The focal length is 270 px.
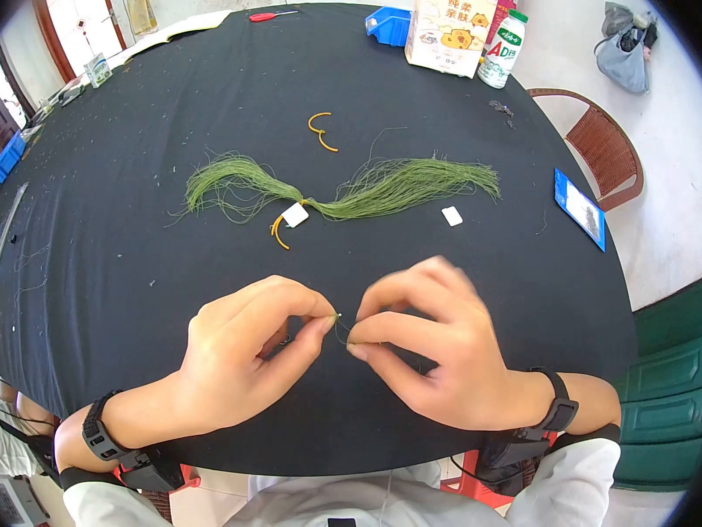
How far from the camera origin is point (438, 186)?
28.3 centimetres

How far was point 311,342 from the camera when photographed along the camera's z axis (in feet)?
0.462

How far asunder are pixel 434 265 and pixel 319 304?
72 millimetres

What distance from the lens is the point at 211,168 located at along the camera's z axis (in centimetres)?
26.0

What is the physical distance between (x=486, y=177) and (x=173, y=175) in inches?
14.97

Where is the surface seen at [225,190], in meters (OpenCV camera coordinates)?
(-0.129, -0.076, 0.250)

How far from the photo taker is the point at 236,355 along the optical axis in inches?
4.18

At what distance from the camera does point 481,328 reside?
0.132 m

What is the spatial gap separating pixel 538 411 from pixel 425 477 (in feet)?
1.035

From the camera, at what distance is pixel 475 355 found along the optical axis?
0.406 ft

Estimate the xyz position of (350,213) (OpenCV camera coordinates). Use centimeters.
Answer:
(0.0, -4.8, 25.5)

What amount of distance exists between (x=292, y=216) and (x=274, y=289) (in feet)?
0.437

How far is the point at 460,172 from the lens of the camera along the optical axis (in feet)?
0.970

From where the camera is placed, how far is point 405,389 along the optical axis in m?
0.140

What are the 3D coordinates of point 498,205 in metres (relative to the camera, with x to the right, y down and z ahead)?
(0.180, -0.071, 0.288)

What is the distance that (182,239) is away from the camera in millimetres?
226
